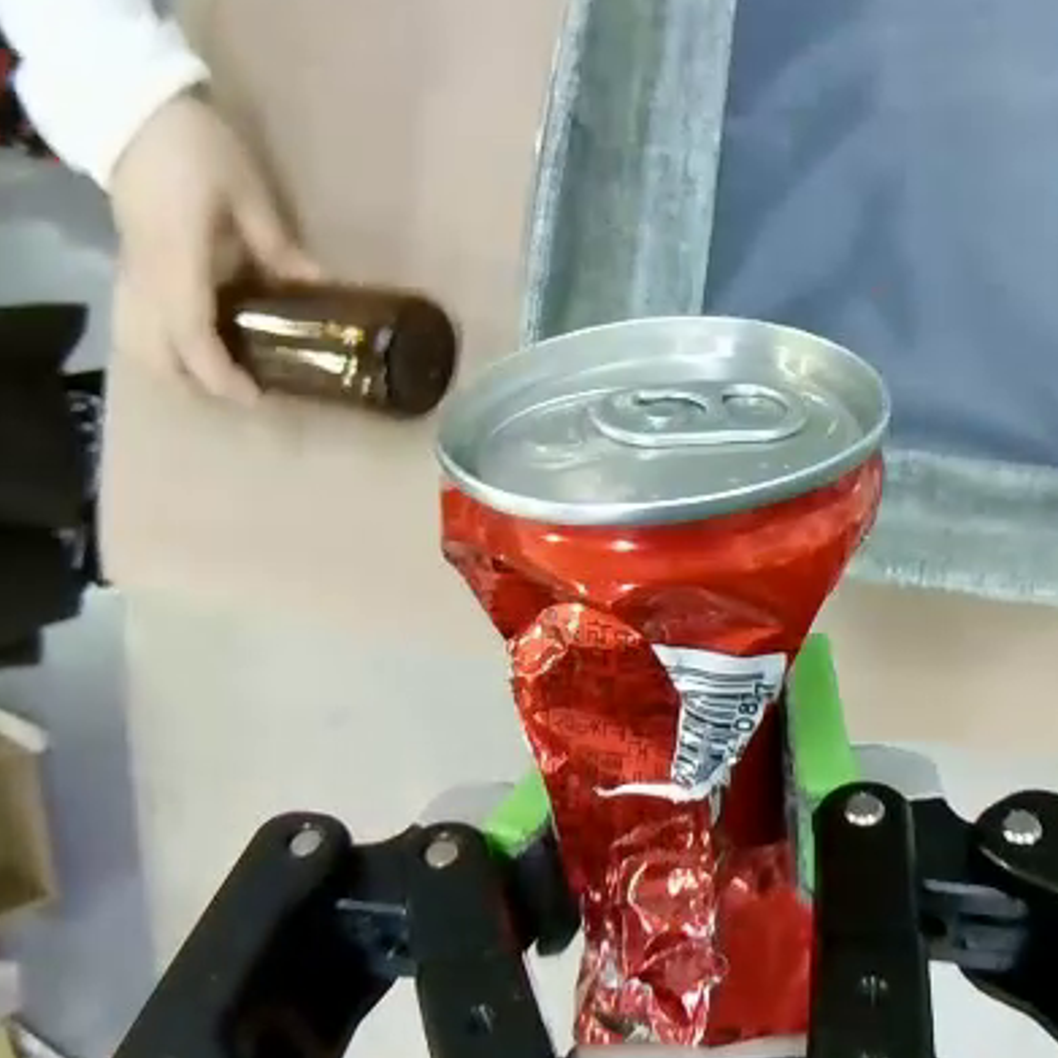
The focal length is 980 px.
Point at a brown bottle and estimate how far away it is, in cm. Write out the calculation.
Position in the image: (355, 345)
Endpoints: (328, 399), (346, 284)
Span in pixels = √((346 - 328)² + (399 - 284)²) = 116 px
Actual span ≈ 5.0 cm
Distance = focal length · actual span / span in pixels = 980 · 5.0 / 116 = 42.2 cm
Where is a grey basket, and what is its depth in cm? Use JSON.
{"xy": [902, 87], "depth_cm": 35.4}
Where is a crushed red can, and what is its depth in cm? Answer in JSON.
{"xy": [661, 493], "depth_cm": 10.6}
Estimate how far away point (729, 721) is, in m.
0.11
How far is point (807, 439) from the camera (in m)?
0.12
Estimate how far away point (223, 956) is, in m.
0.09
